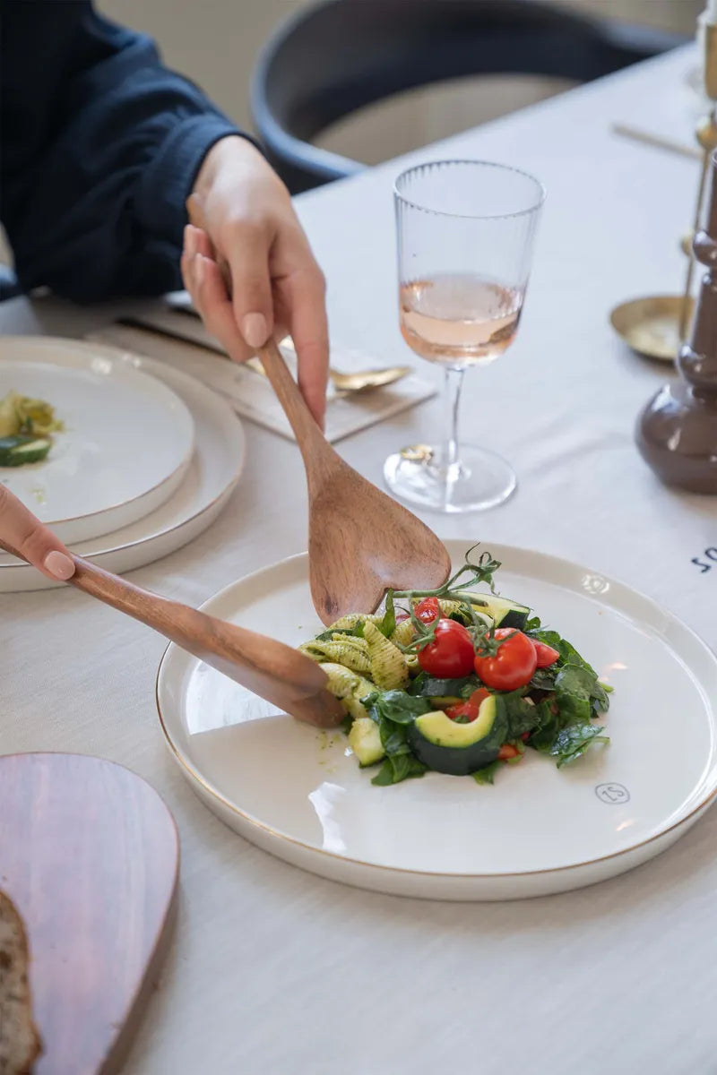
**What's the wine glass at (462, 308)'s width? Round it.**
Something like 7 cm.

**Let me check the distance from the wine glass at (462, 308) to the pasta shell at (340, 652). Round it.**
Approximately 25 cm.

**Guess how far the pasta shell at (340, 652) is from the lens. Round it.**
83 cm from the camera.

